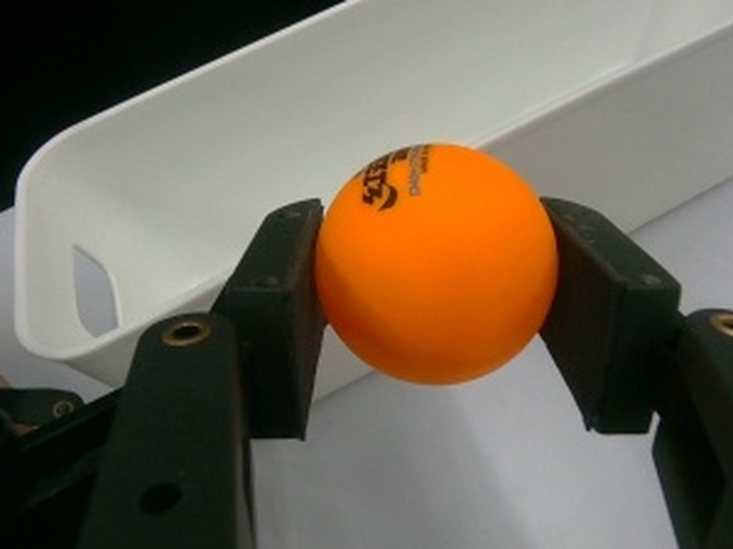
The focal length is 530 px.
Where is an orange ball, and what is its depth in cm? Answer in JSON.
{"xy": [437, 256], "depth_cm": 8.1}
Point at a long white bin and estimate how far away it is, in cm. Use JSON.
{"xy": [567, 60], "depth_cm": 25.9}
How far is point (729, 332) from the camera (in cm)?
7.2
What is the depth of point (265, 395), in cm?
8.0
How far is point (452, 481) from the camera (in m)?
0.183
